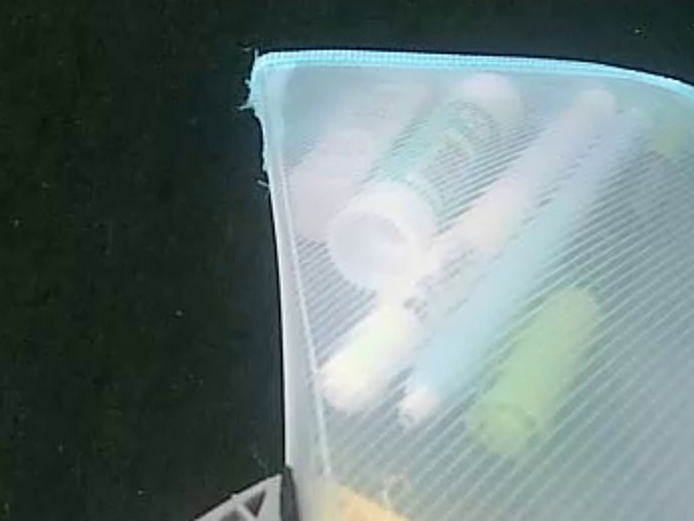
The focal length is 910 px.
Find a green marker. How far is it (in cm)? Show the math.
Pixel: (512, 415)
Opposite edges: (510, 353), (568, 389)
Size in pixels = sqrt((568 - 510)^2 + (389 - 353)^2) = 68 px
Actual size: about 1.7 cm
Depth = focal length * actual size / size in pixels = 910 * 1.7 / 68 = 22.8 cm
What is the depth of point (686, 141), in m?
0.263
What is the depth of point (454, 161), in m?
0.253
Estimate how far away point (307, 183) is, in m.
0.239
